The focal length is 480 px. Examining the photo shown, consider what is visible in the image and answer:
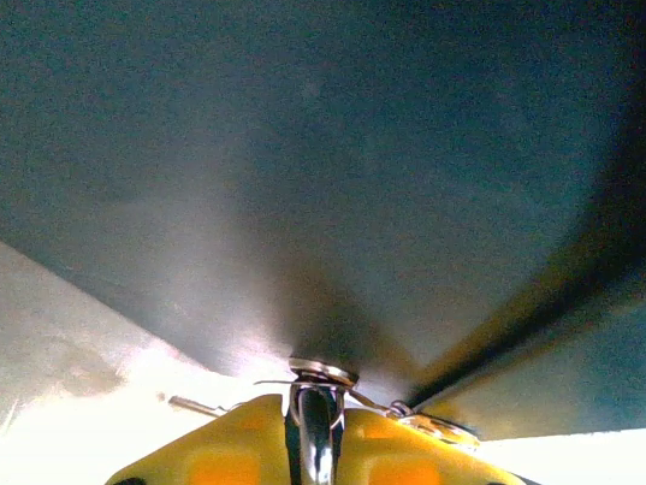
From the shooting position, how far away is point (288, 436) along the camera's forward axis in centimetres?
7.5

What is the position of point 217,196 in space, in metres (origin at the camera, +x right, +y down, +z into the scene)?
(-0.011, -0.005, 0.051)

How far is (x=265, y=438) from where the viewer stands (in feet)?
0.241

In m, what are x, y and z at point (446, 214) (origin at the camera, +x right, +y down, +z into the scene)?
(0.011, -0.003, 0.044)

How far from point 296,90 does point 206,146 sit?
1.2cm

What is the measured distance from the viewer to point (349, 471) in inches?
2.58

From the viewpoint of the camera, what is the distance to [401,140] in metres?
0.037

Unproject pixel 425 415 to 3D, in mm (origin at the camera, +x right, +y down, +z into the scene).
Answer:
(24, 41, 111)

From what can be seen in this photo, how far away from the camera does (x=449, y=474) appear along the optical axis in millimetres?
64

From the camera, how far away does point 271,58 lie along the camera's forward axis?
0.033m

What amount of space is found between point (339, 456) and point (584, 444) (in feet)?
2.194

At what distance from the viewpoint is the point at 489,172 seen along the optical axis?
0.125 feet

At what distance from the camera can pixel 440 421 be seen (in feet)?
0.363

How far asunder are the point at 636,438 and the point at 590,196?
0.725m

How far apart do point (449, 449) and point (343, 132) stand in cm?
5.5

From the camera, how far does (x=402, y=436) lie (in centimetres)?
7.5
